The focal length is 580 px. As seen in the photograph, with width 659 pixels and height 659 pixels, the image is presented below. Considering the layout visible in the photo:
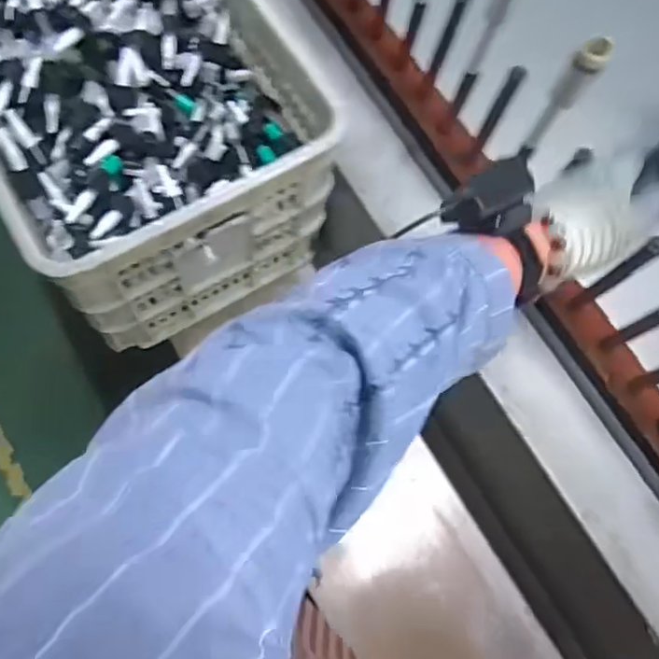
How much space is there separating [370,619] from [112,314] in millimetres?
497

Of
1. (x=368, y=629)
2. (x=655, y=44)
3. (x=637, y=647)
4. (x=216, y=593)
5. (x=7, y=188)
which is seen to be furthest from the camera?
(x=655, y=44)

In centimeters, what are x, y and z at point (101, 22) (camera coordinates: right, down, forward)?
(-25.8, -33.8, 64.8)

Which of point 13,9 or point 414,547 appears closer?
point 13,9

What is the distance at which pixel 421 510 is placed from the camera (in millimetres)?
771

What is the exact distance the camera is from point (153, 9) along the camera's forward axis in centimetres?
65.2

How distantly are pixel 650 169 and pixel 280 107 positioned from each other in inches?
16.41

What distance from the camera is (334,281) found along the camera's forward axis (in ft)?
1.080

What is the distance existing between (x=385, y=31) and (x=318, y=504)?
0.656 m

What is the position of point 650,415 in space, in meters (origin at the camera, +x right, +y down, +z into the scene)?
(0.334, 0.095, 0.642)

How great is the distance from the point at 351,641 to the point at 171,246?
1.729 ft

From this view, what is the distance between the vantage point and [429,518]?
0.767m

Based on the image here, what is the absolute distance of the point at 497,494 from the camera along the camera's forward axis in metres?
0.737

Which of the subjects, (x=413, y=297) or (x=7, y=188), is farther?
(x=7, y=188)

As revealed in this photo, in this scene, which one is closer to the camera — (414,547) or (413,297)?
(413,297)

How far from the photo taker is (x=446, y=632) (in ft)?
2.356

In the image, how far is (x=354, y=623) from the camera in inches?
28.06

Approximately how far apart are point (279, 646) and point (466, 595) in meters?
0.631

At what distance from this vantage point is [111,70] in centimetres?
62.3

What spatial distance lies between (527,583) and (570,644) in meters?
0.084

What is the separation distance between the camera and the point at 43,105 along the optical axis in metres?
0.612

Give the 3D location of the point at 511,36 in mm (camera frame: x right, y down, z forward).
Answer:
(333, -545, 1180)

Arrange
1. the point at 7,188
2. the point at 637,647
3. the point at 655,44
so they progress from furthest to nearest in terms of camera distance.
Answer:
the point at 655,44 > the point at 637,647 > the point at 7,188
